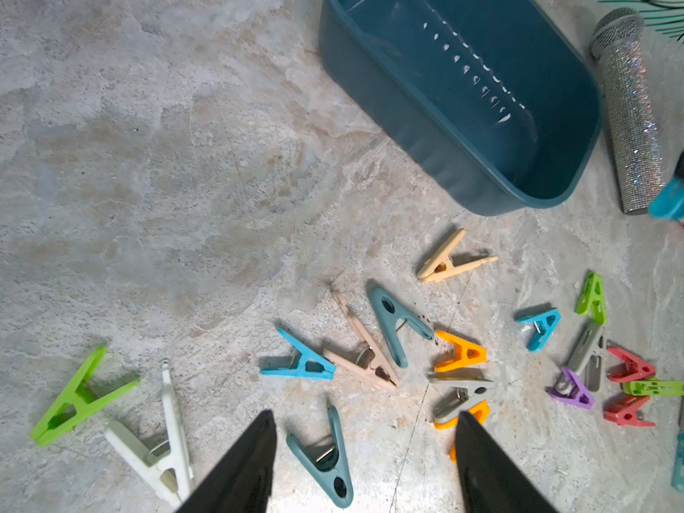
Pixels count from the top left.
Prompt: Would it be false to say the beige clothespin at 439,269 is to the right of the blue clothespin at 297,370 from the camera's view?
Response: no

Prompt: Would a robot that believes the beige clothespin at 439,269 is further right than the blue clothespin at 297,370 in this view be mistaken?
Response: no

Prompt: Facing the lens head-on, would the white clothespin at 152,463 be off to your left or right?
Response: right

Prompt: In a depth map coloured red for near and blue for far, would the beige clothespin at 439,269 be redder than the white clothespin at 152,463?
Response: no

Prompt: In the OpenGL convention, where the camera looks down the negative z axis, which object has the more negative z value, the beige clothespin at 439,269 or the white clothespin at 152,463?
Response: the beige clothespin

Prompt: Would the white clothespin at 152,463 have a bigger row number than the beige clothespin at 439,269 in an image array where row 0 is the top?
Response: yes

